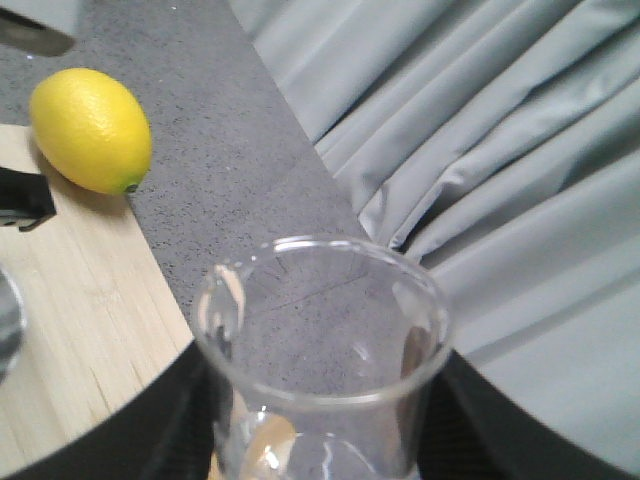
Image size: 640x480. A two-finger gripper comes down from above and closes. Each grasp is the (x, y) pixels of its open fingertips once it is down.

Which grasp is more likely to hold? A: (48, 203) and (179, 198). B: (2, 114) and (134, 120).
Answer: B

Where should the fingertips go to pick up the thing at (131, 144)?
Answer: [[22, 145], [155, 156]]

